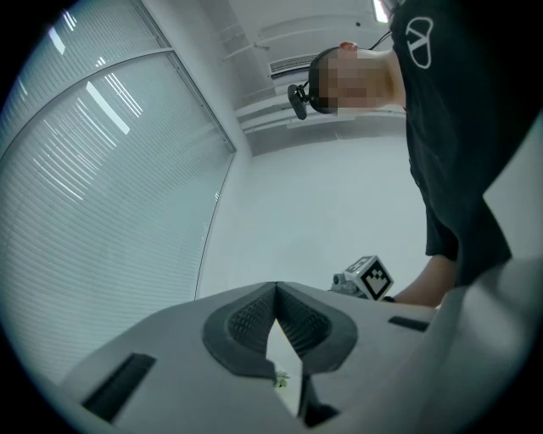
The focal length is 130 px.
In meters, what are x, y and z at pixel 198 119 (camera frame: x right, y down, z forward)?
(-0.565, -0.757, 0.751)

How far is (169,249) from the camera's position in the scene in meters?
0.561

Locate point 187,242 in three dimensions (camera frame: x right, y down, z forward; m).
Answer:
(-0.504, 0.150, 0.678)

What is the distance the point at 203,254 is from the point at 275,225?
561 mm

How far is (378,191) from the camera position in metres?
0.826

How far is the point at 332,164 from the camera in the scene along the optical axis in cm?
107.4

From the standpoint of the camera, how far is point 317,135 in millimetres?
1322

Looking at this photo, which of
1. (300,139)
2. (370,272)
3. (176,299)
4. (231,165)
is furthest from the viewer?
(300,139)

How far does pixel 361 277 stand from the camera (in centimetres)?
17.3

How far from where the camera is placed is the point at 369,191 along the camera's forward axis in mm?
855

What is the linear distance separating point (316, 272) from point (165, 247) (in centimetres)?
88.6

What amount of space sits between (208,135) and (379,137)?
5.701ft

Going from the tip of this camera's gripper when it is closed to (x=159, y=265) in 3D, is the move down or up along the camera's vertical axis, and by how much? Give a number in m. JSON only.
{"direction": "down", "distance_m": 0.186}

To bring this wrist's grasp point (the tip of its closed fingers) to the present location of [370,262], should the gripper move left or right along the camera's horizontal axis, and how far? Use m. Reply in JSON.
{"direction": "right", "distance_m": 0.164}

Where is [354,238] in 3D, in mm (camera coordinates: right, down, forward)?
(546, 138, 762)

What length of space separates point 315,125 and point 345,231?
145.6 centimetres

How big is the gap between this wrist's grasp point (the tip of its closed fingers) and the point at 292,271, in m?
0.766

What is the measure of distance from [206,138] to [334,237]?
3.975 feet

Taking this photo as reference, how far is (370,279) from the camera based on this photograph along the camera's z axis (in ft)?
0.557

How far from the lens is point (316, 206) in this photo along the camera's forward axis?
0.949 m

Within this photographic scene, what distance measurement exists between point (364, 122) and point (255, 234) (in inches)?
75.26

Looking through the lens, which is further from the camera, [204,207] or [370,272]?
[204,207]

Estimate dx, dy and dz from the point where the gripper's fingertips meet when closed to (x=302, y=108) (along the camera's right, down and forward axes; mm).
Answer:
(81, -374, 192)

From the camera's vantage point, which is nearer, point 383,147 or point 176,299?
point 176,299

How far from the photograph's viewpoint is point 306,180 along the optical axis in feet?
3.553

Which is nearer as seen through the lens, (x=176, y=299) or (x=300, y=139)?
(x=176, y=299)

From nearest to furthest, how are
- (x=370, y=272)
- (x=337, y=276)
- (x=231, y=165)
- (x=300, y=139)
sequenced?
(x=370, y=272), (x=337, y=276), (x=231, y=165), (x=300, y=139)
